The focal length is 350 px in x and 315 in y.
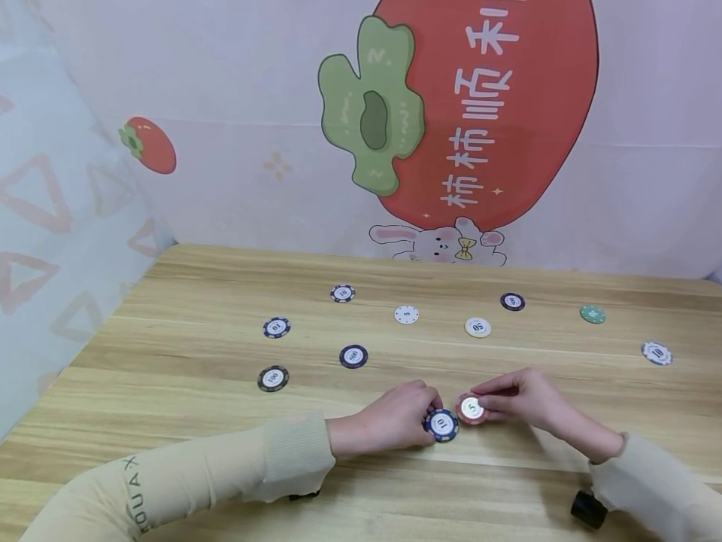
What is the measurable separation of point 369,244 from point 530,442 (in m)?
0.41

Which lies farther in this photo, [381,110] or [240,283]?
[240,283]

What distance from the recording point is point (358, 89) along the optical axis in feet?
1.44

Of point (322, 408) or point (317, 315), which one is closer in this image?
point (322, 408)

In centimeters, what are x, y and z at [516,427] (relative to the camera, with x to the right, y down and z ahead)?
(19.1, 21.4, 41.6)

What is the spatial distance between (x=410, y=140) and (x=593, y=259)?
392 millimetres

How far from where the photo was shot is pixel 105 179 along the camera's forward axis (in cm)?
56.8

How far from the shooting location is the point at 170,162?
566mm

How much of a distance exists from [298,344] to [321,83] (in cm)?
38.5

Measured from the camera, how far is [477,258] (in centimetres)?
61.4

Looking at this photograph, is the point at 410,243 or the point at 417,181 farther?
the point at 410,243

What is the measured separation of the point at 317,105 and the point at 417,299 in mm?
343

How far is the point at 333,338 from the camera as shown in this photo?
529 millimetres

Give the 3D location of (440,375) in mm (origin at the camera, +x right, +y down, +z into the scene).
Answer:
(110, 160, 477)

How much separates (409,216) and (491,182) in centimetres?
13.9

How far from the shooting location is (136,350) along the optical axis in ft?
1.77

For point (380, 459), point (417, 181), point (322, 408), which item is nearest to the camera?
point (380, 459)

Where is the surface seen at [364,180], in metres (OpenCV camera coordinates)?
(0.006, -0.149, 0.528)

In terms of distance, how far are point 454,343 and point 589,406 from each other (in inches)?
7.68

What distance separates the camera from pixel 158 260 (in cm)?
67.0

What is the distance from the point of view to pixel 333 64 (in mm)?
424

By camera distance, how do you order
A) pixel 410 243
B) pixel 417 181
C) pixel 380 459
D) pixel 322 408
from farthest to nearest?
pixel 410 243 > pixel 417 181 > pixel 322 408 > pixel 380 459

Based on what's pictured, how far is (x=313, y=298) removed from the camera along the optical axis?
58.8cm
